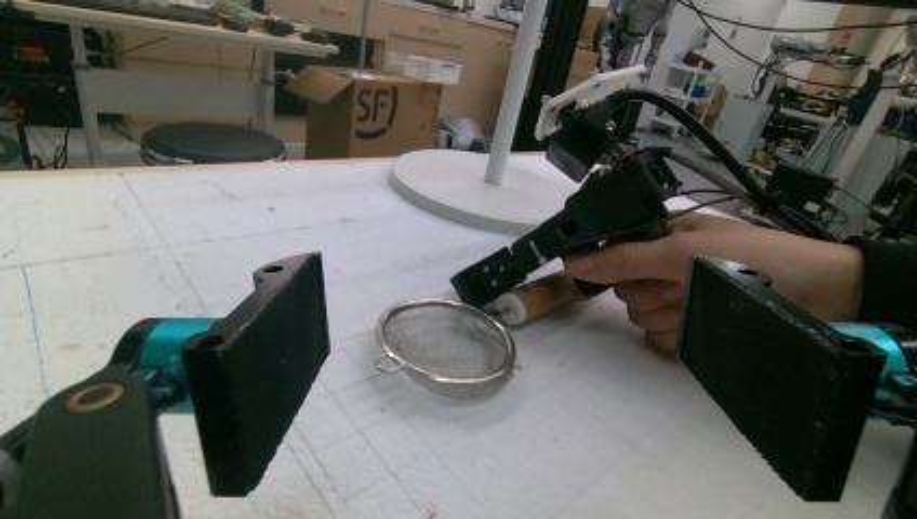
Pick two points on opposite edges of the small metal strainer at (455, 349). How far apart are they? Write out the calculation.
Real size ≈ 7.2 cm
Edge pixels: (377, 323), (510, 368)
Apparent size = √((510 − 377)² + (368 − 323)²) = 140 px
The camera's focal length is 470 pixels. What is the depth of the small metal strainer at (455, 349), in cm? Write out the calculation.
Depth = focal length × real size ÷ apparent size = 470 × 7.2 ÷ 140 = 24.2 cm
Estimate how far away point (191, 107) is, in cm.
179.0
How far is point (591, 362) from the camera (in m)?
0.264
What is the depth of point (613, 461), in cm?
20.3
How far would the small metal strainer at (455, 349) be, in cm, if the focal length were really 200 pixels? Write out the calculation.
Depth = focal length × real size ÷ apparent size = 200 × 7.2 ÷ 140 = 10.3 cm
